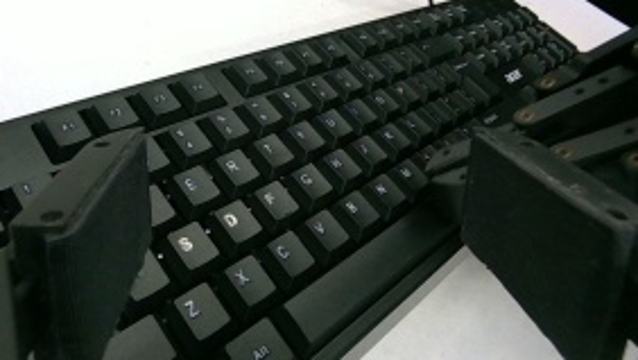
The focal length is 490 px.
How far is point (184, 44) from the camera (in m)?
0.261
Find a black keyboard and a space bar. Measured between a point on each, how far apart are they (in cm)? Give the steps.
Black keyboard: at (299, 132), depth ≈ 20.9 cm
Space bar: at (320, 311), depth ≈ 15.9 cm
Offset across the image ≈ 5.7 cm
Depth offset = 20.9 − 15.9 = 5.0 cm
Distance = √(offset across the image² + depth offset²) = √(5.7² + 5.0²) = 7.6 cm
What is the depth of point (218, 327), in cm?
14.4
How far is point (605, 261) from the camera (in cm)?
6.8
